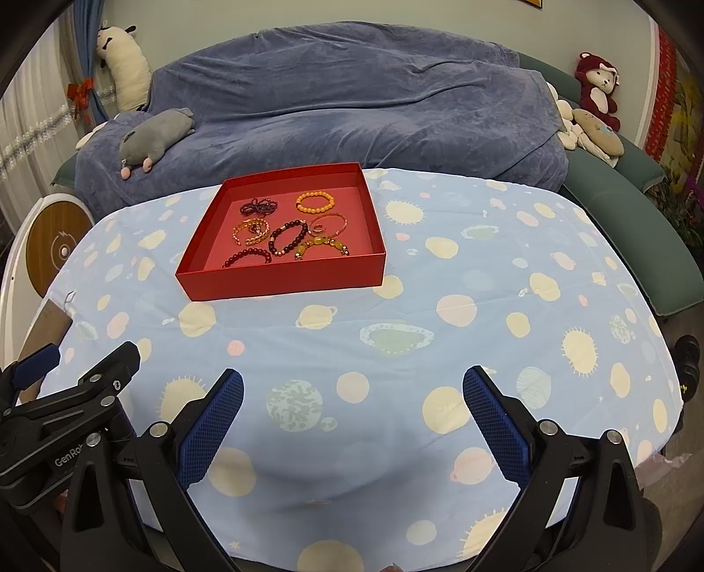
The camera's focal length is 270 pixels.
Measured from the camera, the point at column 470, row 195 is 45.0 cm away.
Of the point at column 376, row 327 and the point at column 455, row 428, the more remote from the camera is the point at column 376, row 327.
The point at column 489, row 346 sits 25.7 cm from the camera.
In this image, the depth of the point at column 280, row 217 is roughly 40.6 cm.
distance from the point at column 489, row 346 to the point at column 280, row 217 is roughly 34.5 cm
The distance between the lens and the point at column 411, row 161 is 85.1 cm.
